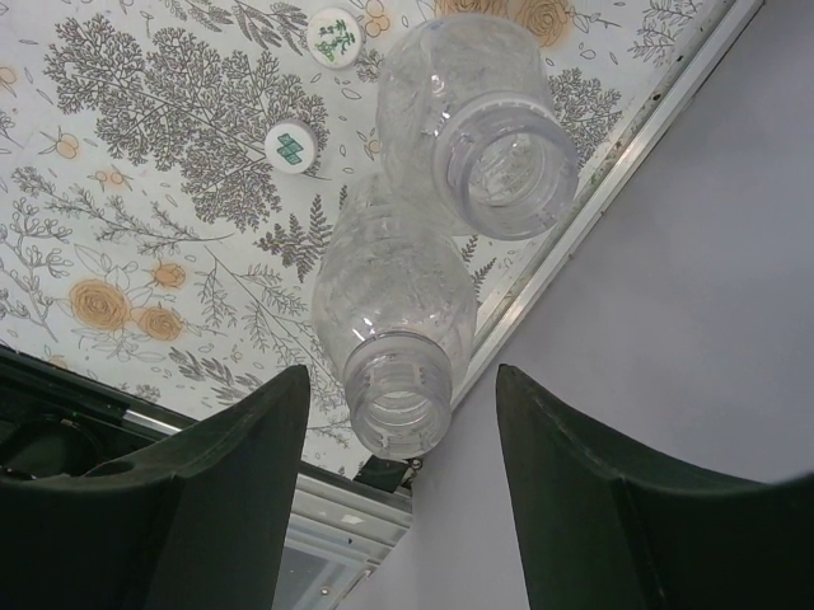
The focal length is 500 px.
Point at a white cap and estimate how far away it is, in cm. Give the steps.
Position in the image: (332, 34)
Edge pixels: (307, 38), (361, 38)
Size in the image = 361 - 307 = 54 px
Real size ~ 2.9 cm
Depth = focal length * real size / size in the image = 500 * 2.9 / 54 = 26.9 cm
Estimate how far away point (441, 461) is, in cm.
43.7
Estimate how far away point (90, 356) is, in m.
0.358
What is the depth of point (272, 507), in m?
0.108
